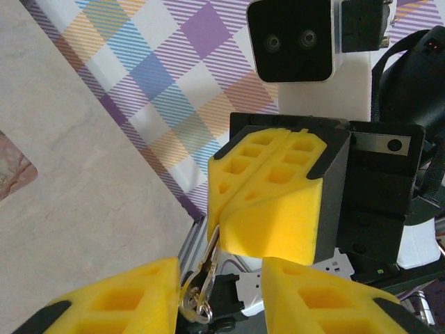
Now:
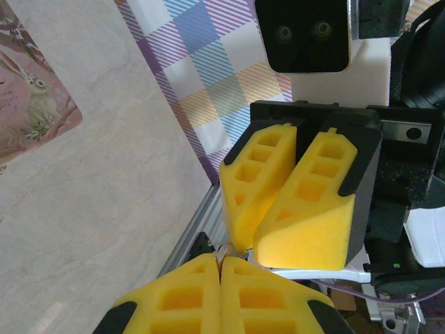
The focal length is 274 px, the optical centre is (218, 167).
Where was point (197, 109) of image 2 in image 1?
[167, 151]
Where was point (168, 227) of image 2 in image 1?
hidden
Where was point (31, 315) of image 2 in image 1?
out of view
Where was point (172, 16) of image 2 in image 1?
[128, 70]
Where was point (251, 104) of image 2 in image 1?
moved
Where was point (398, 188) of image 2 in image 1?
moved
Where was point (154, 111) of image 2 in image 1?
[122, 159]
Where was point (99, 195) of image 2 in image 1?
[70, 249]
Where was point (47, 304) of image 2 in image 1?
out of view
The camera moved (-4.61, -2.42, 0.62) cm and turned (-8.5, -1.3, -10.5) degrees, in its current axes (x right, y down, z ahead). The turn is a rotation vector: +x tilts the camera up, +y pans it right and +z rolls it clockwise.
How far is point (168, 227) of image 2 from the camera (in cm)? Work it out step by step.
Match in image 1: hidden, so can't triangulate
Estimated depth ~ 55.9 cm
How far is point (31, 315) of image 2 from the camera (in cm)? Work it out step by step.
Match in image 1: out of view, so can't triangulate
Estimated depth ~ 31.5 cm
